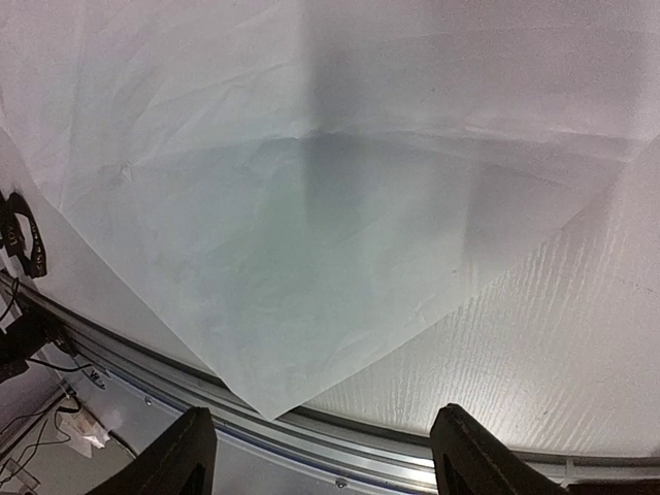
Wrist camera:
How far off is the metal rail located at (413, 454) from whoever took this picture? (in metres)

about 0.214 metres

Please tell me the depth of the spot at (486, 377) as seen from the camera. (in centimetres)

about 16.7 centimetres

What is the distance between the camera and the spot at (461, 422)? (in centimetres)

about 8.4 centimetres

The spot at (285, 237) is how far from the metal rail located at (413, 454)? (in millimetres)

about 174 millimetres

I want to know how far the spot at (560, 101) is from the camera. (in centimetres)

about 9.5 centimetres

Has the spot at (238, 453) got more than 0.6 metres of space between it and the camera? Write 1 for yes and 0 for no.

0

